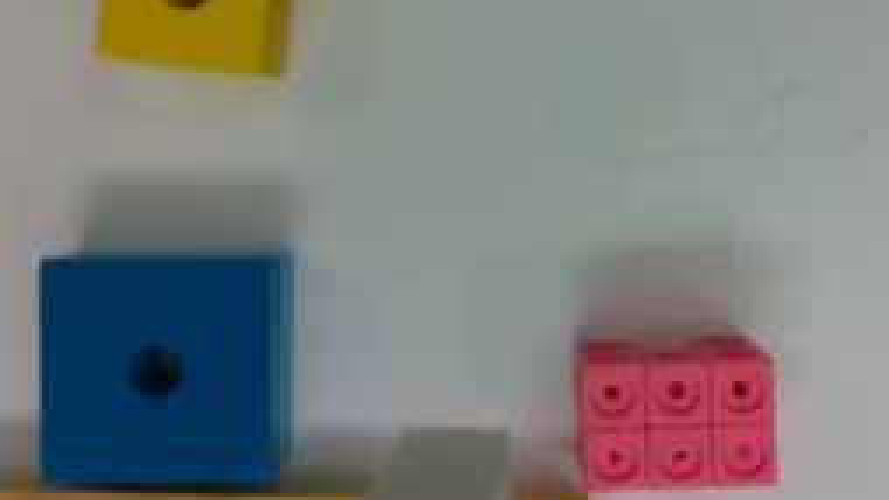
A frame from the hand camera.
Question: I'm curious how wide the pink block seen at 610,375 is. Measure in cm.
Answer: 1.8 cm.

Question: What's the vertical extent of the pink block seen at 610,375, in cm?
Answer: 3.8 cm.

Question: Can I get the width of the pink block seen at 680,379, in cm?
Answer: 1.8 cm.

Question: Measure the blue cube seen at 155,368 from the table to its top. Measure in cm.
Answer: 3.0 cm.

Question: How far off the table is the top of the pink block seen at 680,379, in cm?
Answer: 3.9 cm.

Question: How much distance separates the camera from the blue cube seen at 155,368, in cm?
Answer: 34.6 cm.

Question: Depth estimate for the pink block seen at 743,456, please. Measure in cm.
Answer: 33.0 cm.

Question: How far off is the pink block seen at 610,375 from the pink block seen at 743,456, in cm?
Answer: 4.8 cm.

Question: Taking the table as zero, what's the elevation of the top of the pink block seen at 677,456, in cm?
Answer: 3.9 cm.

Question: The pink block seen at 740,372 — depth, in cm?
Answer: 32.6 cm.

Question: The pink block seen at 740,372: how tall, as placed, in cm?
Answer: 3.9 cm.

